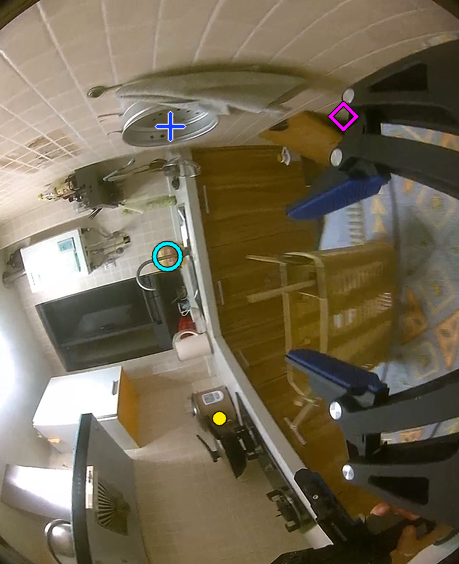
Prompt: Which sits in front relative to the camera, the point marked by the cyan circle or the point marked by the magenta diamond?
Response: the point marked by the magenta diamond

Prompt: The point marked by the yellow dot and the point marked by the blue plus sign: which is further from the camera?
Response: the point marked by the yellow dot

